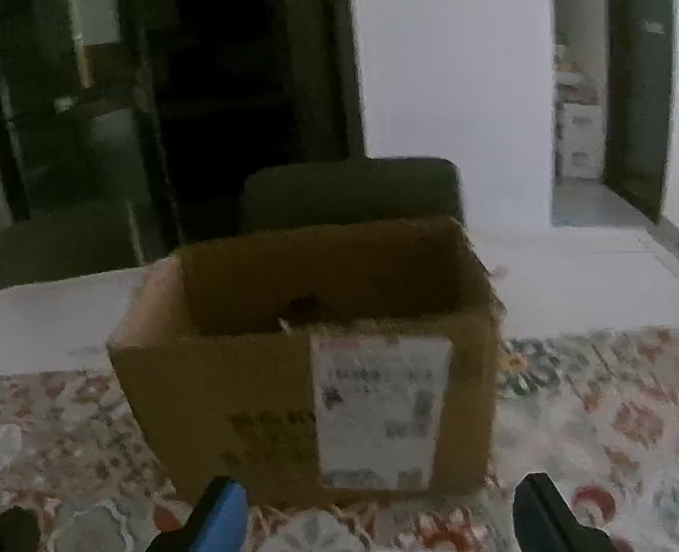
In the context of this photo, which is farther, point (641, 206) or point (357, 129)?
point (641, 206)

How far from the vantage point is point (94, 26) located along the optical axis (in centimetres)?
147.3

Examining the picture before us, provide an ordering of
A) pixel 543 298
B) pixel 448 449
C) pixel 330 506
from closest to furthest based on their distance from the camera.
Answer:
1. pixel 448 449
2. pixel 330 506
3. pixel 543 298

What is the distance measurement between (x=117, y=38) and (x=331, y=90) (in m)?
0.803

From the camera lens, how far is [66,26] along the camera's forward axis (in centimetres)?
147.2

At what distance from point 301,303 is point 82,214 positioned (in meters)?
0.679

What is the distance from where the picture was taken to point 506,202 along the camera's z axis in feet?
5.137

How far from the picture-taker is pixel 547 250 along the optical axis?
0.671 metres

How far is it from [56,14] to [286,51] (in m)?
0.923

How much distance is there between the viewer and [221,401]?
28.4 centimetres

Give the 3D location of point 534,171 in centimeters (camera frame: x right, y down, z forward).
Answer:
(62.8, -35.9, 151.1)

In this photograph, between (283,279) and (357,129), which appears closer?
(283,279)

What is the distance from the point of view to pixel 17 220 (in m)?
1.786

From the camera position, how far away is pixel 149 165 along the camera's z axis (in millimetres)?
1686

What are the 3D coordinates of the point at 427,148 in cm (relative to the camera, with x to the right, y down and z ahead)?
(26.9, -40.7, 150.5)

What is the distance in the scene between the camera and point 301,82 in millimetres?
1596

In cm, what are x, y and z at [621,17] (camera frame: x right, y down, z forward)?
(193.5, -196.1, 277.6)

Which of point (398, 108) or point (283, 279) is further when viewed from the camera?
point (398, 108)

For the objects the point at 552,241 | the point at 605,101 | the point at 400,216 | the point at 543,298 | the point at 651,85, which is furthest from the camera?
the point at 605,101

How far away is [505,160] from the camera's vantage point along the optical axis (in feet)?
4.934

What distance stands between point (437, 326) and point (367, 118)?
4.352 feet

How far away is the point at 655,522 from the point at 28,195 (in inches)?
87.20

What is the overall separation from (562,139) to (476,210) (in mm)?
2217
